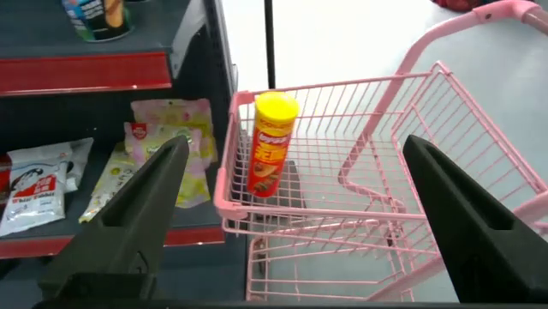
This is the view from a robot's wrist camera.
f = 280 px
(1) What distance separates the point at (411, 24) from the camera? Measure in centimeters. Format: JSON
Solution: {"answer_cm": 268.4}
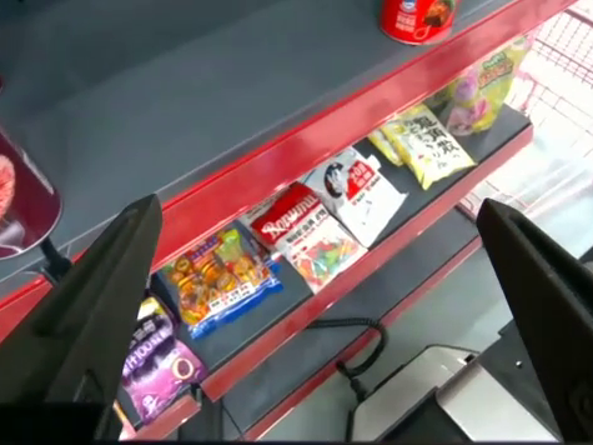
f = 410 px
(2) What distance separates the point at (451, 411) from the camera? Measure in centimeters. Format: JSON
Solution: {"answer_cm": 30.9}
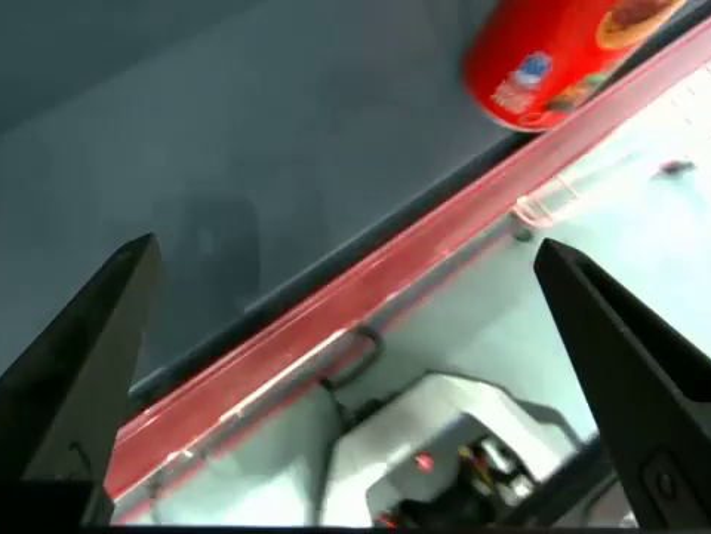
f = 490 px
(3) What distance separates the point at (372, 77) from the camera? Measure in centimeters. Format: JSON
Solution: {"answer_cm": 26.1}
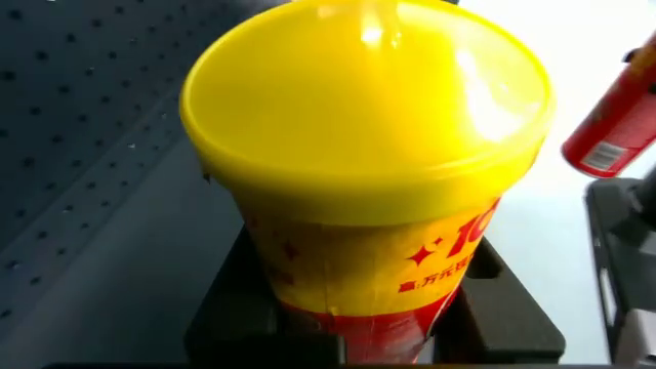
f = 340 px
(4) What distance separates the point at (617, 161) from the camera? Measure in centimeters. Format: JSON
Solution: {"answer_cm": 35.3}
